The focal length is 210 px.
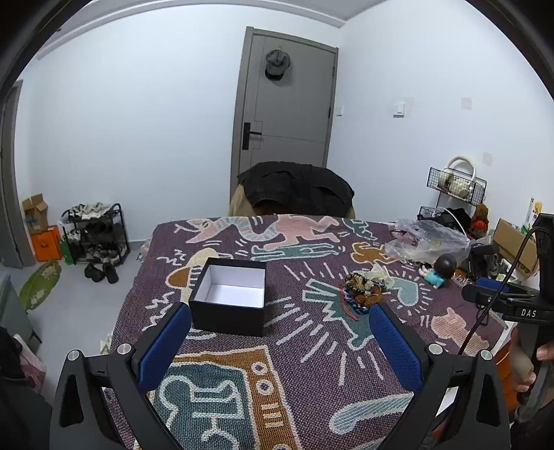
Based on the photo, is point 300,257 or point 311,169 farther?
point 311,169

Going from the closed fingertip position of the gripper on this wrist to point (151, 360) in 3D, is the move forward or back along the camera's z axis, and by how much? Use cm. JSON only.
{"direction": "back", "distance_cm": 6.6}

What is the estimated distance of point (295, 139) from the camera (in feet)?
5.672

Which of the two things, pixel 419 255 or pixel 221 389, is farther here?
pixel 419 255

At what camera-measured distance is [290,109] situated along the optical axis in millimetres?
1585

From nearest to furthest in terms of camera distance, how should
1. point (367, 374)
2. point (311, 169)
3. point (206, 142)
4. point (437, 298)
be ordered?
point (367, 374), point (437, 298), point (311, 169), point (206, 142)

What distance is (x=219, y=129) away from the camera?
1507 millimetres

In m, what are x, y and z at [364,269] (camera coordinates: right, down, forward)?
(0.202, 0.069, 0.476)

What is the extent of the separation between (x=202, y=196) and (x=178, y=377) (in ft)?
5.587

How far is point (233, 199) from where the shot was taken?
843 millimetres

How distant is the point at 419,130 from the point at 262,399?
4.344ft

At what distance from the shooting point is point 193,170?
1.598 meters

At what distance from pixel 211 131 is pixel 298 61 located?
1000mm

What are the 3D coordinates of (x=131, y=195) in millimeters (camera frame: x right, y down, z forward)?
(-1278, -392, 1492)

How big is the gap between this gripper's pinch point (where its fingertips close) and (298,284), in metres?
0.286

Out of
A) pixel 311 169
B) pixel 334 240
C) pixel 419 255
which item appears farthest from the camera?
pixel 311 169

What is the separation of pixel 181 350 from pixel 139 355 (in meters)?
0.223

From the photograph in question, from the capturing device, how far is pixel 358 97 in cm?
131.3

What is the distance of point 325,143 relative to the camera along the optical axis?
5.987 ft

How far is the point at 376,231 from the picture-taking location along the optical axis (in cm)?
68.7

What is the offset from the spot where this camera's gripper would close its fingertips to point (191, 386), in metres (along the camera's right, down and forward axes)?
(-0.105, 0.141, 0.066)

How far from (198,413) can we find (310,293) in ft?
0.928

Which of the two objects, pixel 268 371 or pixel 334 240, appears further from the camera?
pixel 334 240

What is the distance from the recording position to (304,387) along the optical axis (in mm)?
218

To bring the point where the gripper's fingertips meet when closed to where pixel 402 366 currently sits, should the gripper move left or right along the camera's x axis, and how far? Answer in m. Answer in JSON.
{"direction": "right", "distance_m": 0.055}

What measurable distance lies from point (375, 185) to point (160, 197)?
1.697m

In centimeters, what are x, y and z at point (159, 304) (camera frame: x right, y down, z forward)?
(-20.2, 10.8, 30.9)
